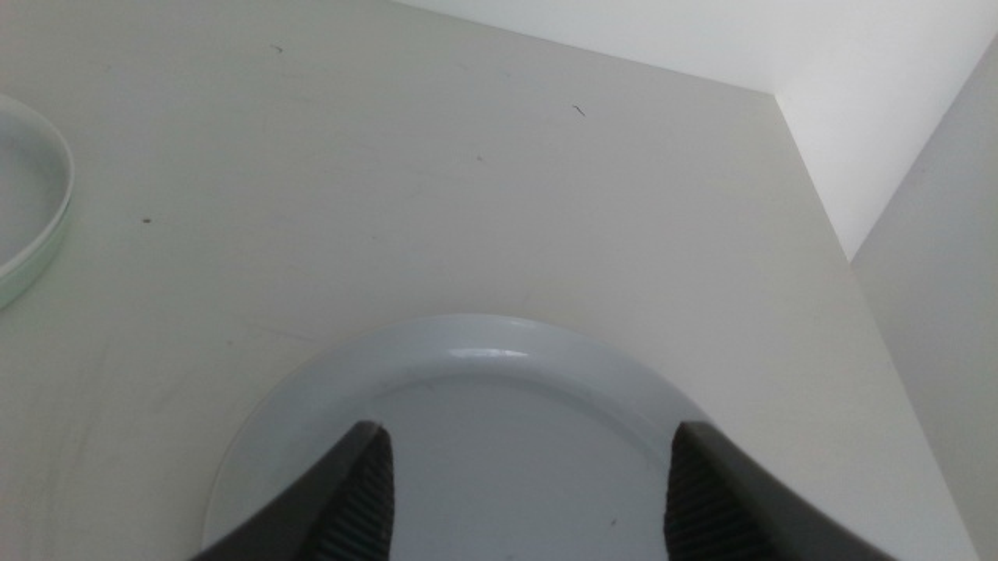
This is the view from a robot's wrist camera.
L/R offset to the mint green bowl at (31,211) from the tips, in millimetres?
219 millimetres left.

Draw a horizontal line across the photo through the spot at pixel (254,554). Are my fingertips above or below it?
Above.

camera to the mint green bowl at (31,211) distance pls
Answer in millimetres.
320 millimetres.

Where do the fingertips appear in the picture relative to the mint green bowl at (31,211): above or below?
Below.

